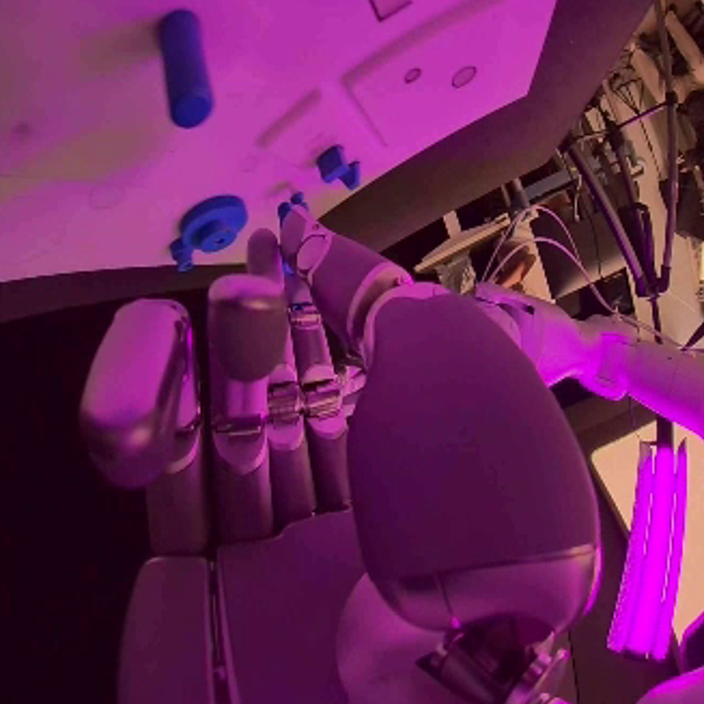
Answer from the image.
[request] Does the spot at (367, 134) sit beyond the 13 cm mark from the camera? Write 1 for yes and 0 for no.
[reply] 1
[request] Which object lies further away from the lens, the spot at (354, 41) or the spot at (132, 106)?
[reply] spot at (354, 41)
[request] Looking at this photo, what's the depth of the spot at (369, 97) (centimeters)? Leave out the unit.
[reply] 16.9
